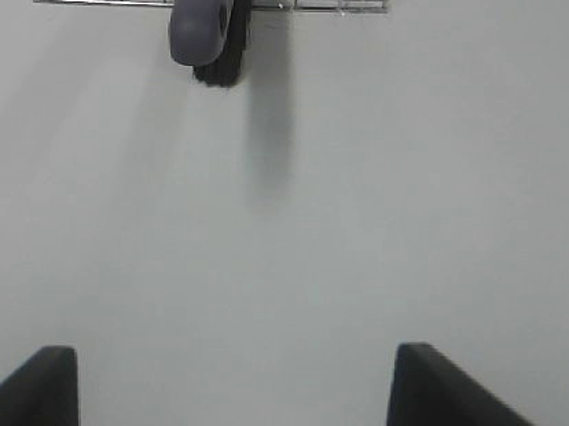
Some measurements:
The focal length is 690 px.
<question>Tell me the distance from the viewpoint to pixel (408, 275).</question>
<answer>~416 millimetres</answer>
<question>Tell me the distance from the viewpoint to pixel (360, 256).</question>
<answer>~423 millimetres</answer>
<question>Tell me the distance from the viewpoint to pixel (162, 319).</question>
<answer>~390 millimetres</answer>
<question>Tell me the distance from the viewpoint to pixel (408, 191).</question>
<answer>~457 millimetres</answer>
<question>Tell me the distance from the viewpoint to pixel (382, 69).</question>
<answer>~532 millimetres</answer>
